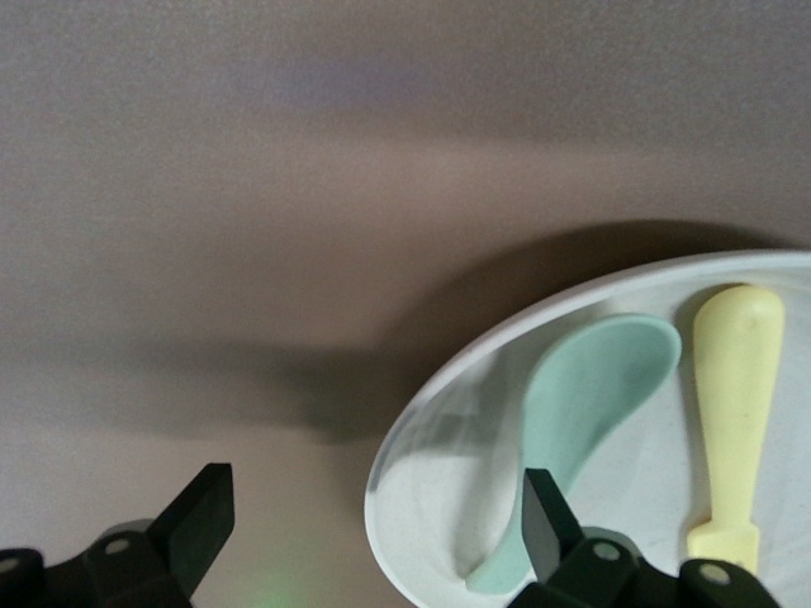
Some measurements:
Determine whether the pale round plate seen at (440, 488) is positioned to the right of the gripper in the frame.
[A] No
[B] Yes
B
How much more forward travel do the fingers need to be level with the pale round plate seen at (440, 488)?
1.4 centimetres
